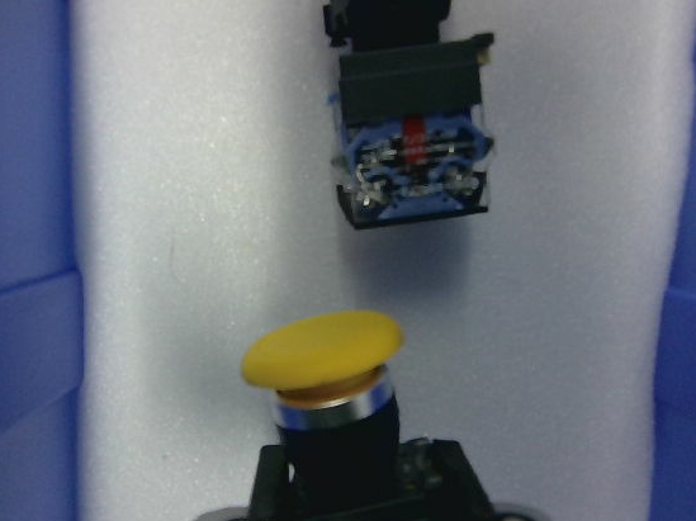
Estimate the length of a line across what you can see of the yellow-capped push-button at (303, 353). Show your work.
Real size ≈ 4.1 cm
Edges: (242, 366), (402, 334)
Apparent size = √((402 - 242)² + (366 - 334)²) = 163 px
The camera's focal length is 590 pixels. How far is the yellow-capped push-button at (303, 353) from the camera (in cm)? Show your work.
Distance from the camera = focal length × real size / apparent size = 590 × 4.1 / 163 = 14.8 cm
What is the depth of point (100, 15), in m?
0.16
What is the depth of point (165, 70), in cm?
16.0
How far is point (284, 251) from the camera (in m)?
0.17
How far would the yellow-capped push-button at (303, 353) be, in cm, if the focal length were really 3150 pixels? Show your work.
Distance from the camera = focal length × real size / apparent size = 3150 × 4.1 / 163 = 79.2 cm
